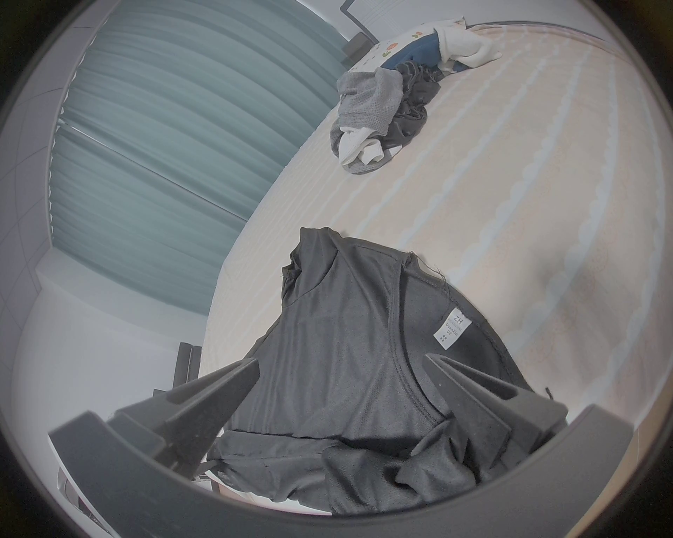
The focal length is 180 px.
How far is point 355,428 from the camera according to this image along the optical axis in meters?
0.14

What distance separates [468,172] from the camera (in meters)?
0.17

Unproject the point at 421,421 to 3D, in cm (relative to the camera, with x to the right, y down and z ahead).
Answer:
(6.7, 12.0, 10.9)

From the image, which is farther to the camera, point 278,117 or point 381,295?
point 278,117

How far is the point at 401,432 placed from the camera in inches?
4.51

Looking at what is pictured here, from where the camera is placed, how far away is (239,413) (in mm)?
325

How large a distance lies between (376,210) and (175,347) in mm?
2637

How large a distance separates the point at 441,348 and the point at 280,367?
0.789 feet

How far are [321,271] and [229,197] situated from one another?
5.180 ft

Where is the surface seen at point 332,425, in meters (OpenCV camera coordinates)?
(-0.005, 0.170, 0.162)

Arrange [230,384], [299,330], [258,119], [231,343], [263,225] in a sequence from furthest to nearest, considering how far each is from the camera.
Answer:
[258,119]
[263,225]
[231,343]
[299,330]
[230,384]

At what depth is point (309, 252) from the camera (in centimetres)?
32.8

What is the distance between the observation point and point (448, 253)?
0.16m

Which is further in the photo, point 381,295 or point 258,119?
point 258,119

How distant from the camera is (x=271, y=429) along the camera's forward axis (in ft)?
0.74

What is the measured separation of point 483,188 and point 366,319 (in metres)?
0.19

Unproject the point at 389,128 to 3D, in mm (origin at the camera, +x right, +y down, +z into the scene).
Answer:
(86, -227, 243)

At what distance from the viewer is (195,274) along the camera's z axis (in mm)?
1774

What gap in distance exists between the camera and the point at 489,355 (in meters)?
0.10

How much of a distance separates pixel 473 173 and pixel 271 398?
427 millimetres

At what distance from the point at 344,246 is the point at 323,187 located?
25.6 centimetres

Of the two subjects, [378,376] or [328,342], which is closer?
[378,376]

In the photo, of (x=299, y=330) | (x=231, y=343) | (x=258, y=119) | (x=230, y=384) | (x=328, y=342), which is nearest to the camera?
(x=230, y=384)
